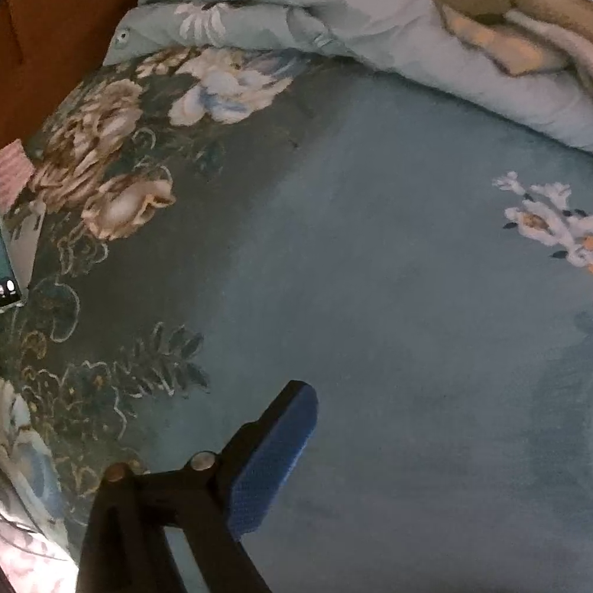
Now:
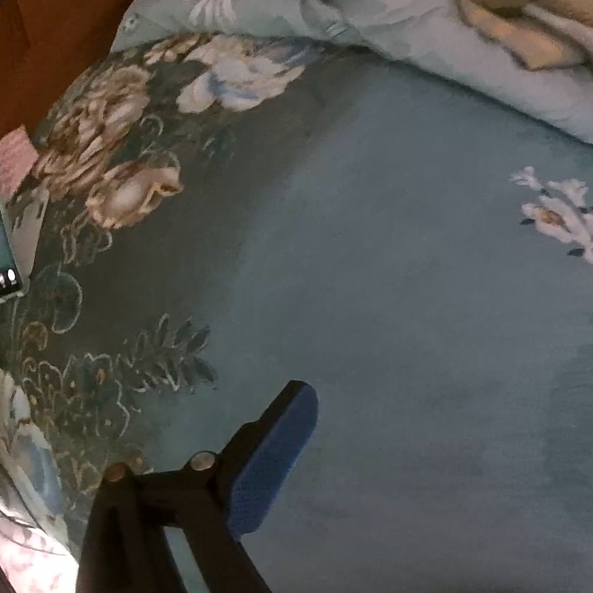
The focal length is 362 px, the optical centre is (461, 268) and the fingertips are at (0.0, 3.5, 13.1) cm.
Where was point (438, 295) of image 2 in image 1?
[425, 299]
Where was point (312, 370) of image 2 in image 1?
[309, 372]
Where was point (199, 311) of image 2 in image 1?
[195, 314]
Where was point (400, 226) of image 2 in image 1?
[387, 232]
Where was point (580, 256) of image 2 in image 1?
[564, 258]
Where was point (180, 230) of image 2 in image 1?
[177, 233]
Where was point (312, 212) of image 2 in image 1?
[303, 219]
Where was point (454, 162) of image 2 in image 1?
[437, 169]
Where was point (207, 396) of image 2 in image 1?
[200, 400]
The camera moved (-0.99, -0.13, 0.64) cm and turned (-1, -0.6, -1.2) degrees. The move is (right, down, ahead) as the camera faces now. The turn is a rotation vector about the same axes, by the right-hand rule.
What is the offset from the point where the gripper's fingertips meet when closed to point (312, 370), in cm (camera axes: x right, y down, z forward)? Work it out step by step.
In image 1: (309, 372)
Lens distortion: too large to triangulate
Estimated depth ≈ 22.2 cm
Right of the camera ≈ -10.0 cm
Down from the camera ≈ 6.9 cm
Offset = (right, down, depth) - fingertips = (-10.0, 6.9, 22.2) - (0.0, 3.5, 13.1) = (-10.0, 3.4, 9.1) cm
If I closed now, would that point be between the fingertips? no
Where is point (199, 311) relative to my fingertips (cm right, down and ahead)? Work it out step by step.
In image 1: (195, 314)
Lens distortion: too large to triangulate
Estimated depth ≈ 21.4 cm
Right of the camera ≈ -19.3 cm
Down from the camera ≈ 3.1 cm
Offset = (right, down, depth) - fingertips = (-19.3, 3.1, 21.4) - (0.0, 3.5, 13.1) = (-19.3, -0.4, 8.3) cm
If I closed now, would that point be between the fingertips? no
